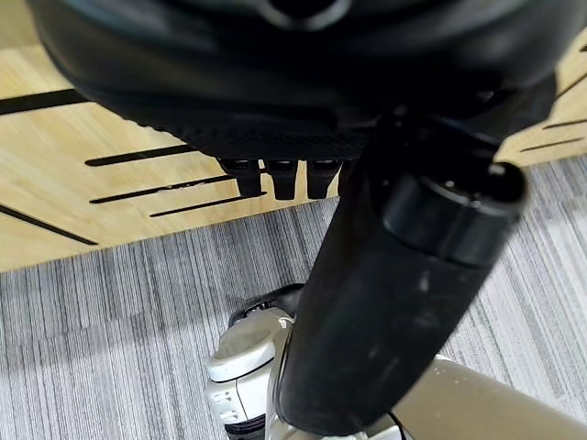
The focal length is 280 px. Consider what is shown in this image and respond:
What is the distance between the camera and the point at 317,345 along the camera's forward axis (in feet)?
0.24

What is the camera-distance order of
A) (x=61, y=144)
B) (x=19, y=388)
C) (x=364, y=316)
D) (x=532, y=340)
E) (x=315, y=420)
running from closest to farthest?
(x=364, y=316), (x=315, y=420), (x=61, y=144), (x=19, y=388), (x=532, y=340)

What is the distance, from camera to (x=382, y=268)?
5.7cm

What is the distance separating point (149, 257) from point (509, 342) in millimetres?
919

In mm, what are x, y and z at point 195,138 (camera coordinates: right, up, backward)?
(-27, 23, -67)

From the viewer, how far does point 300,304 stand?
0.267ft

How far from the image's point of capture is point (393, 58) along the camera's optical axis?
45mm

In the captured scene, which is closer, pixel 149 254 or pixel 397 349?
pixel 397 349

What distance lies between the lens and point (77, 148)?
0.840 feet

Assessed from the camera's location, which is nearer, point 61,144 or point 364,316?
point 364,316

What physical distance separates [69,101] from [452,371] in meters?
0.32

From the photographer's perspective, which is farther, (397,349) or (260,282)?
(260,282)

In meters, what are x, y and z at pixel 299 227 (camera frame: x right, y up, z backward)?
(-0.023, 0.011, -0.715)

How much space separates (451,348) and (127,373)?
2.471 ft

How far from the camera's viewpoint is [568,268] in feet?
2.61

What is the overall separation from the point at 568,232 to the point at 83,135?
1.13 metres

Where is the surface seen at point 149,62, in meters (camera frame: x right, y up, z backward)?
(-0.025, 0.027, -0.044)

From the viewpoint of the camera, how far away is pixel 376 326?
65 mm

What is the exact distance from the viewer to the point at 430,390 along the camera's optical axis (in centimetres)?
14.9

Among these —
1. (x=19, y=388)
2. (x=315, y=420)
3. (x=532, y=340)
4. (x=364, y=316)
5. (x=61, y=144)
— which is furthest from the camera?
(x=532, y=340)

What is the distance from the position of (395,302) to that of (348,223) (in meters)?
0.02

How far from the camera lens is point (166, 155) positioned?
0.31 meters

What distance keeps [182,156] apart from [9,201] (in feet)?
0.66
